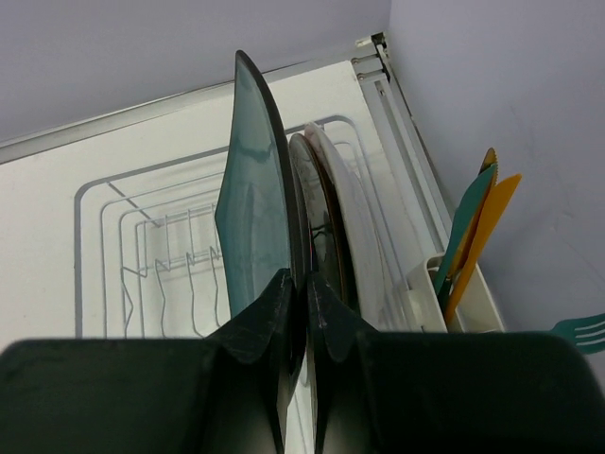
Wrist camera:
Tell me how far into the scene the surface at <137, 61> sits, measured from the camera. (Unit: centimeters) Looks like 49.8 cm.
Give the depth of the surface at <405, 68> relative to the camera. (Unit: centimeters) Looks like 51.7 cm.
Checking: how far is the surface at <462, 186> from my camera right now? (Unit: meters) 0.443 m, roughly.
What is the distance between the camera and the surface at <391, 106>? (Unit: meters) It's about 0.519 m away.
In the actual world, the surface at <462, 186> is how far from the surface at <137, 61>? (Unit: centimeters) ~45.2 cm
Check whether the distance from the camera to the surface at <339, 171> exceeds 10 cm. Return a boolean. true
